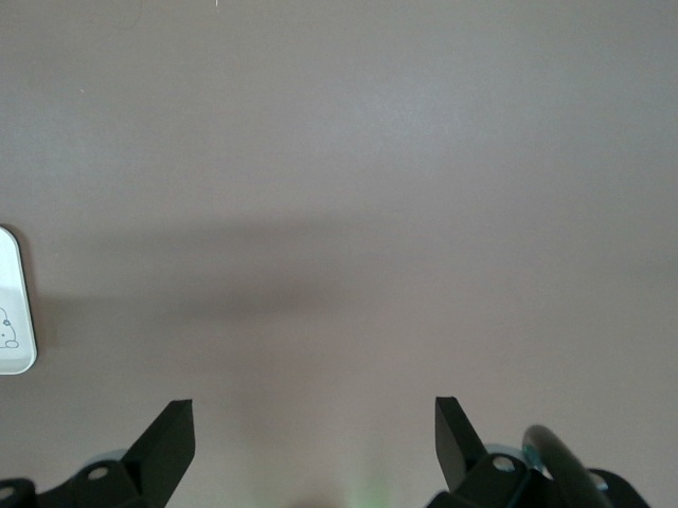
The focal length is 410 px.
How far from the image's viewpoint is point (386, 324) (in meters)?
0.590

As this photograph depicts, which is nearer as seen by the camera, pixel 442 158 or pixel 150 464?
pixel 150 464

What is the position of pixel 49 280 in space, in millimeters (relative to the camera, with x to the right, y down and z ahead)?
(-415, 36, 576)

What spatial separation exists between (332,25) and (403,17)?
3.46 inches

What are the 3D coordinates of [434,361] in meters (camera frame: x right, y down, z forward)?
(0.137, 0.156, 0.603)

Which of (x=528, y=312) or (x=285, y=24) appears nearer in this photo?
(x=285, y=24)

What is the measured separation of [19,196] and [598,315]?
823 mm

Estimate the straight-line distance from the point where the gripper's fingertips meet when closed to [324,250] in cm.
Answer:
40.8

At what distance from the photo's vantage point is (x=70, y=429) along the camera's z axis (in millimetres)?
630

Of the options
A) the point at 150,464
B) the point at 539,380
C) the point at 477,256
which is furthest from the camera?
the point at 539,380

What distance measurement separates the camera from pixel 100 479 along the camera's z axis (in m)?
0.100

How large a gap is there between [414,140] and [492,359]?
0.336 metres

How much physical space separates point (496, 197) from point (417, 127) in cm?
14.1

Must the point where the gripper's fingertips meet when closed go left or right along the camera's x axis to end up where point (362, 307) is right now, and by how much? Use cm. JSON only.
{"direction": "right", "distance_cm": 4.1}

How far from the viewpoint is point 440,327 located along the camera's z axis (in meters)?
0.591

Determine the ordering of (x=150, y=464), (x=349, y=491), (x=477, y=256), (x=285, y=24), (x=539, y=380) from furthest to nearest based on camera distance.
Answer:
(x=349, y=491) > (x=539, y=380) > (x=477, y=256) > (x=285, y=24) > (x=150, y=464)

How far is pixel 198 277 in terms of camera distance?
57.5 centimetres

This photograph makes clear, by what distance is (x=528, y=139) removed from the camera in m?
0.532

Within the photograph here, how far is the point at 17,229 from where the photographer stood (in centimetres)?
55.8

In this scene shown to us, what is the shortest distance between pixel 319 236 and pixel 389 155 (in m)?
0.143

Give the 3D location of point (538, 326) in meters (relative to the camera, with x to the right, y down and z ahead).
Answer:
(0.285, 0.103, 0.590)

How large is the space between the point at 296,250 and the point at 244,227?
0.077 metres

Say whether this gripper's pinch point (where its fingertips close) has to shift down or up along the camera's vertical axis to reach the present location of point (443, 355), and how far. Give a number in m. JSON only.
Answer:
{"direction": "down", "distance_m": 0.086}

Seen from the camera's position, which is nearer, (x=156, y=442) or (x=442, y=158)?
(x=156, y=442)

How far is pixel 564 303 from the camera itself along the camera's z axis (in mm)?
582

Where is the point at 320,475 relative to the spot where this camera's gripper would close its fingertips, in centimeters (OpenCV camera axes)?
(-2.3, 29.1, 48.4)

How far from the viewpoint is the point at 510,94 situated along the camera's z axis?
0.520m
